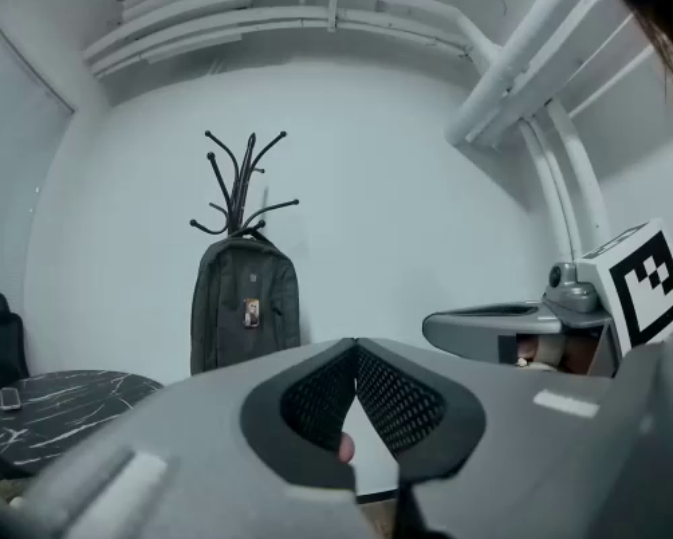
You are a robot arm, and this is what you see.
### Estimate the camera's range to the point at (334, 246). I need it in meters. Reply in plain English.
The estimated depth of the point at (334, 246) from the camera is 0.885 metres.

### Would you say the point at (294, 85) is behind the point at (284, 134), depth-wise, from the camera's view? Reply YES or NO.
YES

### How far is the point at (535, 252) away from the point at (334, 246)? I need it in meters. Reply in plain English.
As the crow flies, the point at (535, 252) to the point at (334, 246) is 1.262 metres.

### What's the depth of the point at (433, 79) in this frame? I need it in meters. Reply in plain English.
The camera depth at the point at (433, 79) is 1.086 metres.

